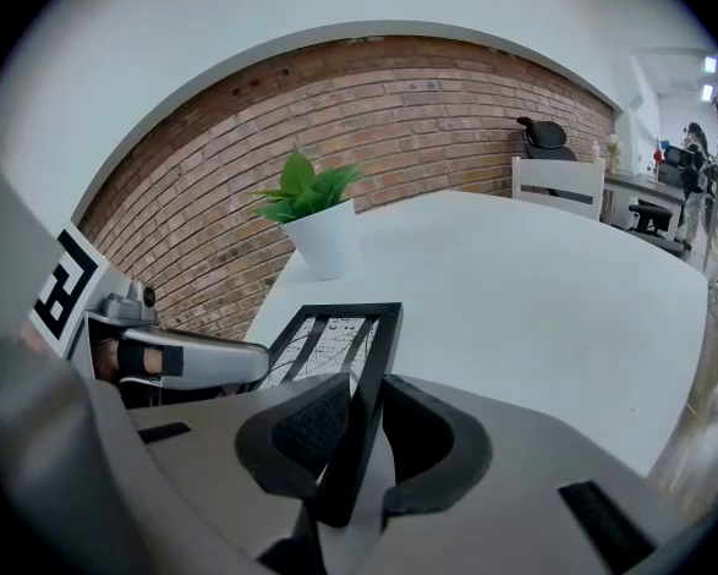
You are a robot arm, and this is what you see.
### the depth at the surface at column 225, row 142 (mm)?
511 millimetres

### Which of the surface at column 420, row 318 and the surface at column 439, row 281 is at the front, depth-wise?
the surface at column 420, row 318

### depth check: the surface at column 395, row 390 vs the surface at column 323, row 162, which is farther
the surface at column 323, row 162

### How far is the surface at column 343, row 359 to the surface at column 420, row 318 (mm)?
77 millimetres

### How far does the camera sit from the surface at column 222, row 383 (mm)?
94 millimetres

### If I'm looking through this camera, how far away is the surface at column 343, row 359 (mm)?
127 millimetres

